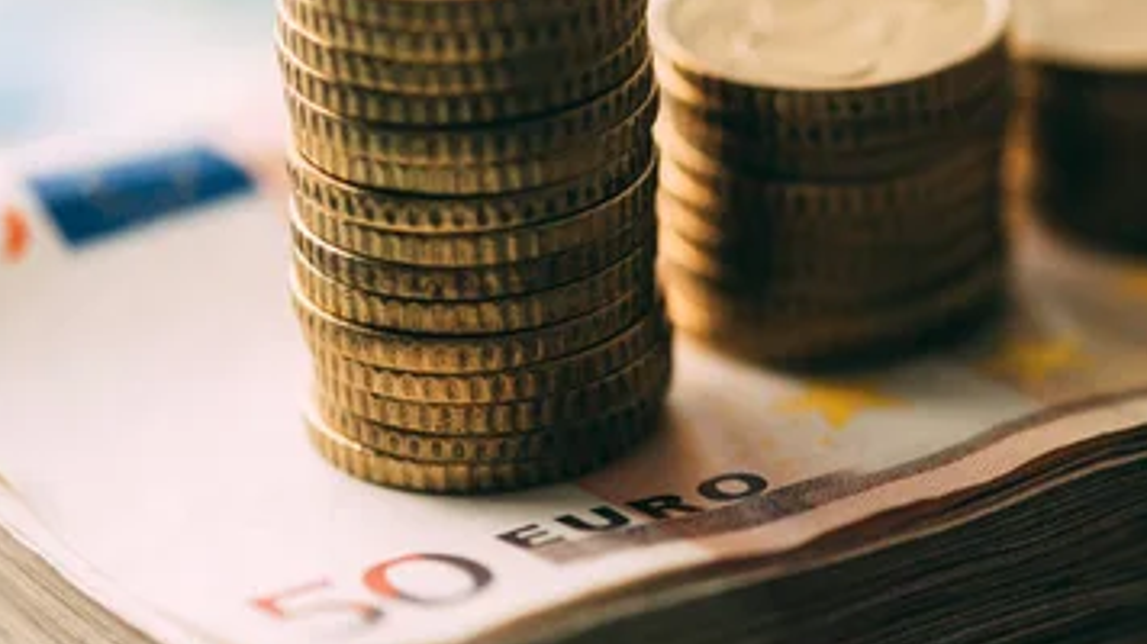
Q: What's the overall length of the gold coin at (478, 75), in m? A rough figure will do.
A: About 0.02 m, I think.
Q: What's the camera depth reading for the gold coin at (478, 75), in m? A rough figure will do.
A: It's roughly 0.24 m from the lens.
